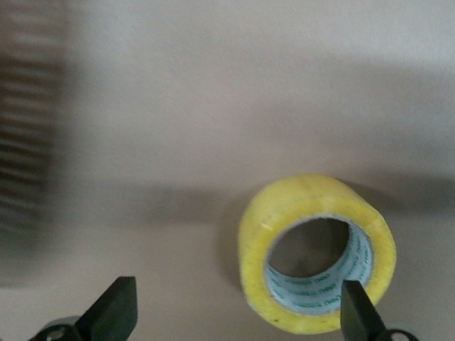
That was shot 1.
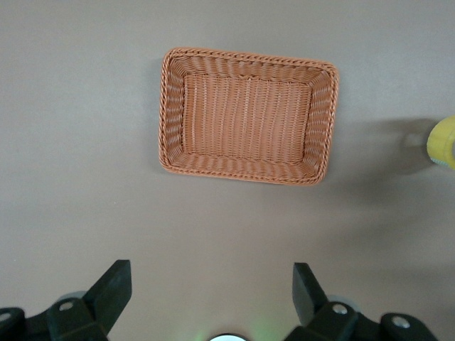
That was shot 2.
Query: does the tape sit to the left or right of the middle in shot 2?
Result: right
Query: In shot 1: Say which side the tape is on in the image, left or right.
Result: right
